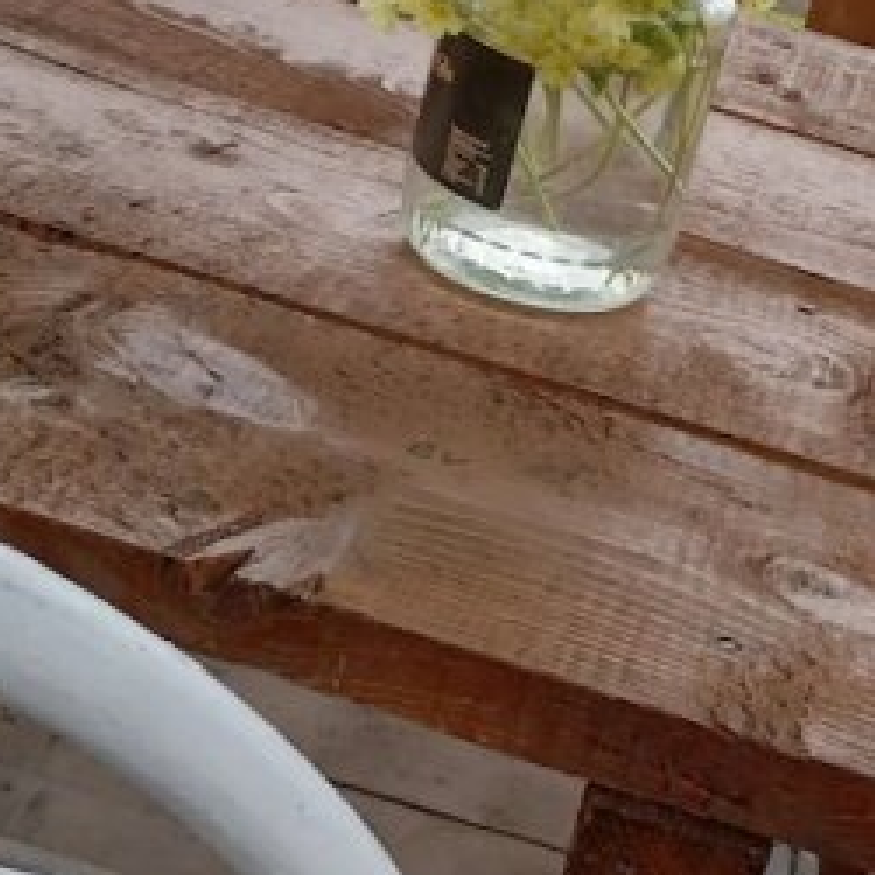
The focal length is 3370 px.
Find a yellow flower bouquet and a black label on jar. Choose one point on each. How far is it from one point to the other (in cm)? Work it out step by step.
Yellow flower bouquet: at (572, 33), depth ≈ 99.9 cm
Black label on jar: at (474, 117), depth ≈ 101.5 cm
Offset in the image plane ≈ 3.9 cm
Depth offset = 101.5 - 99.9 = 1.6 cm
Straight-line distance = √(offset in the image plane² + depth offset²) = √(3.9² + 1.6²) = 4.2 cm
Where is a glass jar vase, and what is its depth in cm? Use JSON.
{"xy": [558, 169], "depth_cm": 102.8}
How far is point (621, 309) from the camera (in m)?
1.032
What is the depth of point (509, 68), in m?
1.008
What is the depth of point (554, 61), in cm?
100.4
